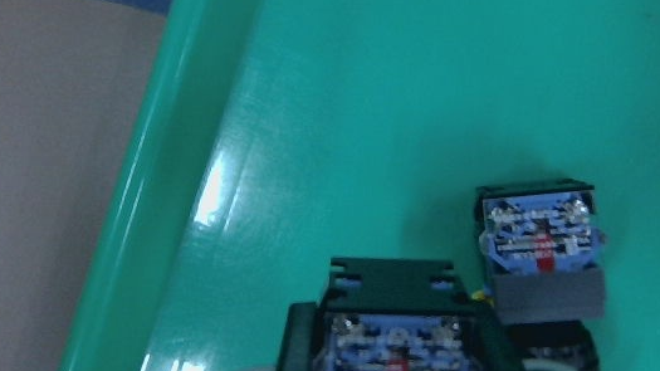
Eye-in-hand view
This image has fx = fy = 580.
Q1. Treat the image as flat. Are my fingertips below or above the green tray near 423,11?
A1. Below.

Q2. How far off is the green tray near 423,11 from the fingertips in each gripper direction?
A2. 1.5 centimetres to the right; 9.2 centimetres up; 5.2 centimetres forward.

